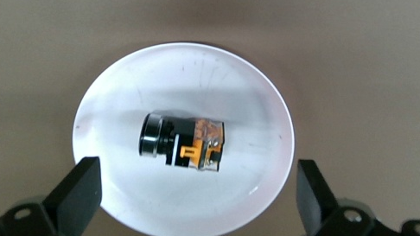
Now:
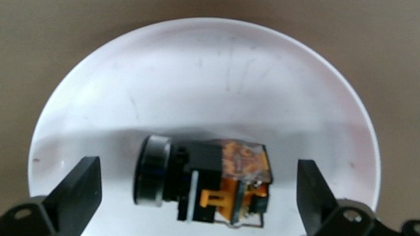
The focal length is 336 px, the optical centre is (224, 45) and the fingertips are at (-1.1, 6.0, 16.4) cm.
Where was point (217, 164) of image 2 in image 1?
[191, 132]
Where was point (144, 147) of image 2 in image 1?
[146, 120]
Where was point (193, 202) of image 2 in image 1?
[175, 154]
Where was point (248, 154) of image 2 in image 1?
[212, 127]
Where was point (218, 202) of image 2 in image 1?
[191, 154]
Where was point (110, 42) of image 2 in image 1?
[126, 56]
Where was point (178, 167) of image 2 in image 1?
[167, 132]
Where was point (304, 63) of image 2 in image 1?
[250, 72]
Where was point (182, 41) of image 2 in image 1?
[172, 55]
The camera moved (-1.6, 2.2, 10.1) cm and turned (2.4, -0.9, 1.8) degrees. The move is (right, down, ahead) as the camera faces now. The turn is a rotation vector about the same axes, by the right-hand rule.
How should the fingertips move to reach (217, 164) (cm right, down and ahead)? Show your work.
In image 1: (191, 132)
Lens distortion: small
With the camera's turn undone = (191, 132) rotated by (-2.4, 0.9, -1.8) degrees = (199, 148)
Parallax in x = 199 − 217 = -18 px
Pixels from centre = 199 − 224 = -25 px
Depth = (focal length × move right − pixels from centre × move ahead) ÷ parallax = (336 × (-1.6) − (-25) × 10.1) ÷ (-18) = (-537.6 − (-252.5)) ÷ (-18) = -285.1 ÷ (-18) = 15.8 cm
Right of the camera = (x − centre x) × depth ÷ focal length = (217 − 224) × 15.8 ÷ 336 = -0.3 cm
Down from the camera = (y − centre y) × depth ÷ focal length = (164 − 45) × 15.8 ÷ 336 = 5.6 cm
From the fingertips = (right, down, depth) − fingertips = (-0.3, 5.6, 15.8) − (-1.1, 6.0, 16.4) = (0.8, -0.4, -0.6) cm
Between the fingers? yes
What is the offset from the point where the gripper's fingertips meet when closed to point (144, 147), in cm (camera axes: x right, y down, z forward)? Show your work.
In image 1: (146, 120)
Lens distortion: small, but there's too little parallax to triangulate reliably
Depth ≈ 17.2 cm
Right of the camera = (x − centre x) × depth ÷ focal length = (144 − 224) × 17.2 ÷ 336 = -4.1 cm
Down from the camera = (y − centre y) × depth ÷ focal length = (147 − 45) × 17.2 ÷ 336 = 5.2 cm
From the fingertips = (right, down, depth) − fingertips = (-4.1, 5.2, 17.2) − (-1.1, 6.0, 16.4) = (-3.0, -0.8, 0.8) cm
Between the fingers? maybe
